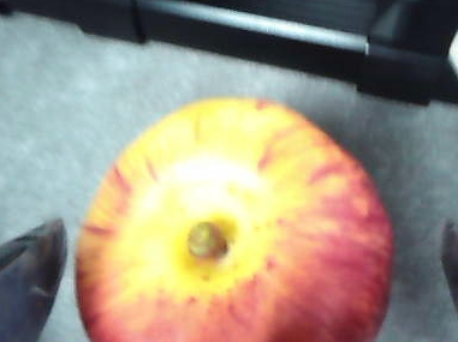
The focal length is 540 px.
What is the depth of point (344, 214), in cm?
10.3
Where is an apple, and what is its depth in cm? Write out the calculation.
Position in the image: (236, 250)
Edge pixels: (77, 258), (392, 258)
Size in pixels = 392 - 77 = 315 px
True size: about 6.3 cm
Depth = focal length * true size / size in pixels = 540 * 6.3 / 315 = 10.8 cm
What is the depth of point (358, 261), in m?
0.101
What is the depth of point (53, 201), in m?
0.178
